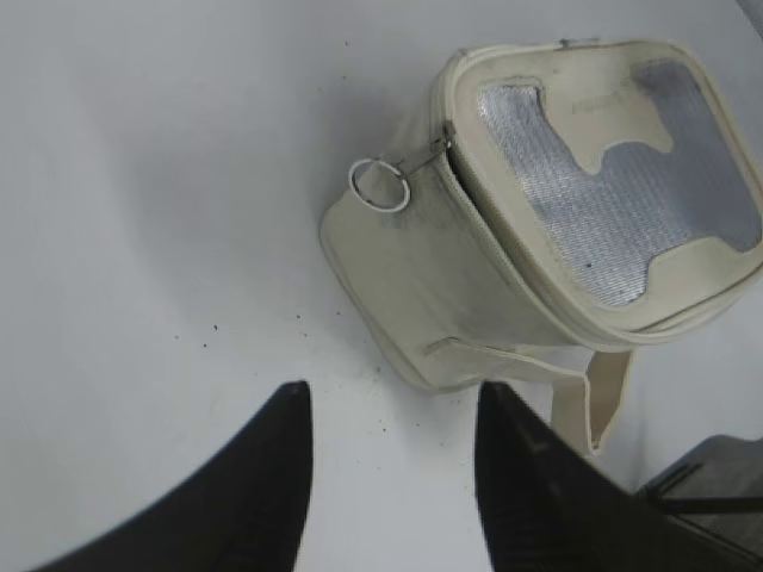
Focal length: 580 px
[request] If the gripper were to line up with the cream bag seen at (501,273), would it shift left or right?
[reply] right
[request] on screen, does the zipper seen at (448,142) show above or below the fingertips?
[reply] above
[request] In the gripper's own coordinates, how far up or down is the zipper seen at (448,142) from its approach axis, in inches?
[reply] up by 1.4
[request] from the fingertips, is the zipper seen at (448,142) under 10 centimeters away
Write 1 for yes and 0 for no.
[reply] 0
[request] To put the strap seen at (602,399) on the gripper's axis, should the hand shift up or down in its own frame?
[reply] down
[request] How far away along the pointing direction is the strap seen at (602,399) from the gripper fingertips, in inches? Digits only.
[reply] 6.5
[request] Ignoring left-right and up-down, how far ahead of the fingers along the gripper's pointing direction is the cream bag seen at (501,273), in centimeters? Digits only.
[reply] 11.4
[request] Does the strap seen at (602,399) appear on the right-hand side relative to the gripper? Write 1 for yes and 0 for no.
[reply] 1
